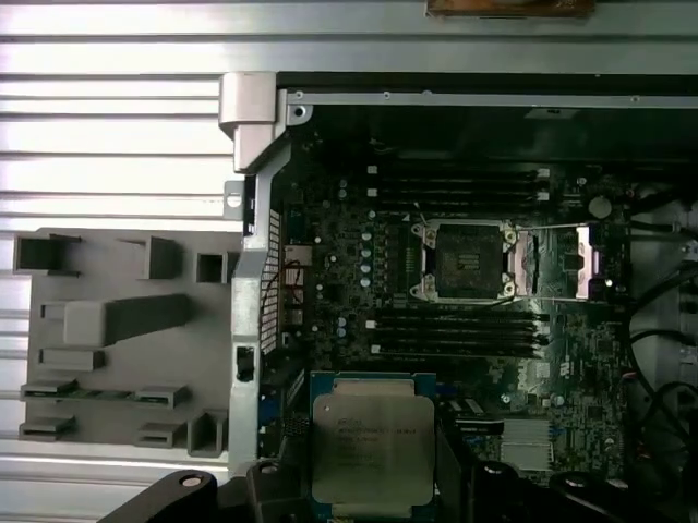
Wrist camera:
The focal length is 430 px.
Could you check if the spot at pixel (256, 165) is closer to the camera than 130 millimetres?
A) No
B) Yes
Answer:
A)
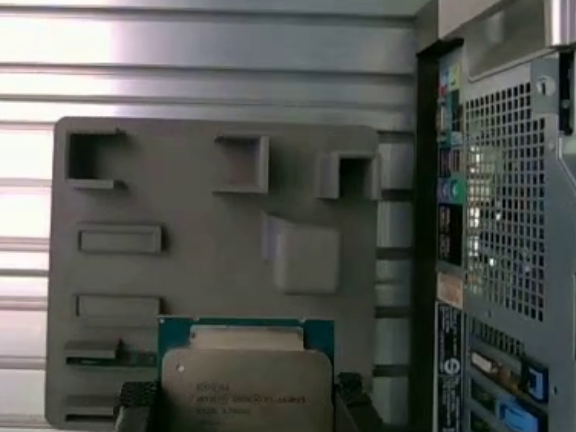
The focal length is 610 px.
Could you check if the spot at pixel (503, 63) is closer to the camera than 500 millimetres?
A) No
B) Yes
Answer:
B)
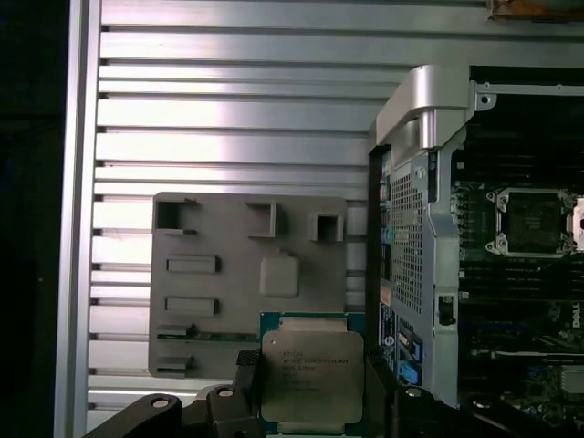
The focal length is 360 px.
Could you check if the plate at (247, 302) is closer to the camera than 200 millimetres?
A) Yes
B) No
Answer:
B)
